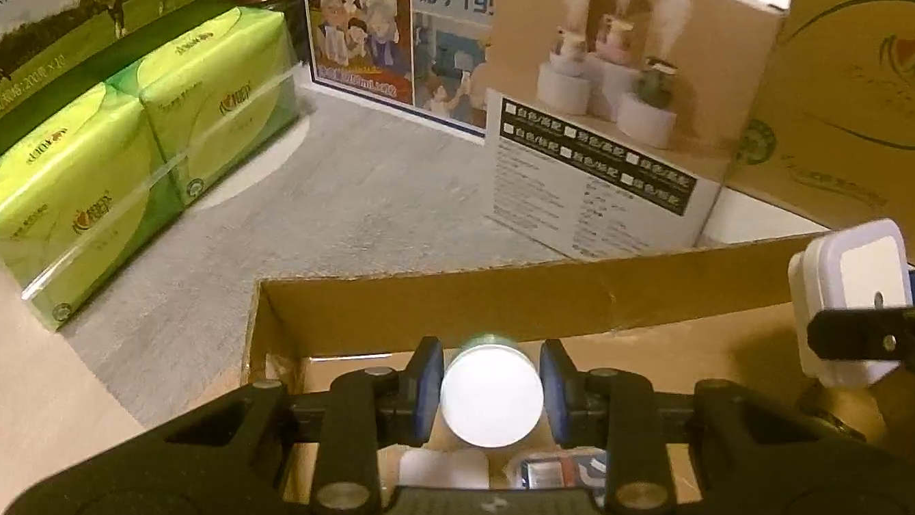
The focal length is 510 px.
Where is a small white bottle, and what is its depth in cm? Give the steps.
Location: (492, 398)
Endpoints: (453, 357), (529, 433)
Apparent size = sqrt((529 - 453)**2 + (433 - 357)**2) = 107 px
Physical size ~ 3.0 cm
Distance = focal length * physical size / apparent size = 510 * 3.0 / 107 = 14.3 cm
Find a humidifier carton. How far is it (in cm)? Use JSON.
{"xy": [631, 80], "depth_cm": 21.6}
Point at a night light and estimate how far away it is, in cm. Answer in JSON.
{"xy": [849, 299], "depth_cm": 16.0}
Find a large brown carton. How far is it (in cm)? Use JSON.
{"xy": [904, 18], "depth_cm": 22.3}
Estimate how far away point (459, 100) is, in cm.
37.4
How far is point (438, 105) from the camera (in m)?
0.387
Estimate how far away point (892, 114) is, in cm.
26.5
